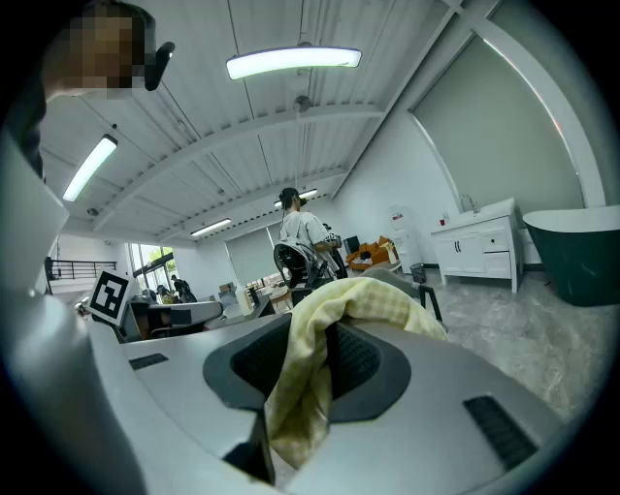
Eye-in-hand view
Determine whether point [369, 259] is positioned at a distance of less than 5.1 m from the camera.
Yep
Seen from the camera, which is farther off, point [316, 156] or point [430, 267]? Reply in plain English.
It would be point [316, 156].
Could you estimate how far point [211, 269] is from the camera? Reply in plain English.
Looks like 4.61 m.
From where this photo was taken, how far away is point [201, 262]? Reply in plain English.
It's about 4.58 m away.
What is the true 3D distance from point [430, 267] to point [254, 140]? Reply in plain English.
approx 3.63 m
quick q: point [254, 140] under 1 m from the cam?
Nope
